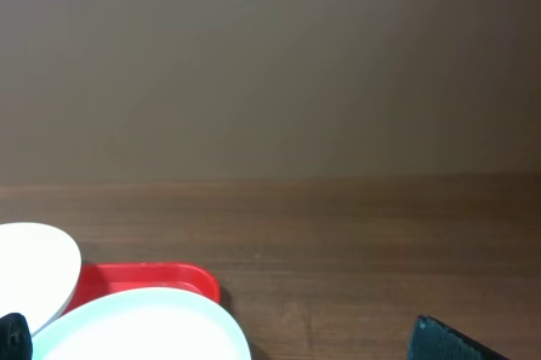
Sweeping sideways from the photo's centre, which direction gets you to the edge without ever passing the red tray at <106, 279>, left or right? right
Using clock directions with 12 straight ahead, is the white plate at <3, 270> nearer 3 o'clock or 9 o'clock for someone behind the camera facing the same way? 9 o'clock
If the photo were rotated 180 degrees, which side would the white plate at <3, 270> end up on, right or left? right
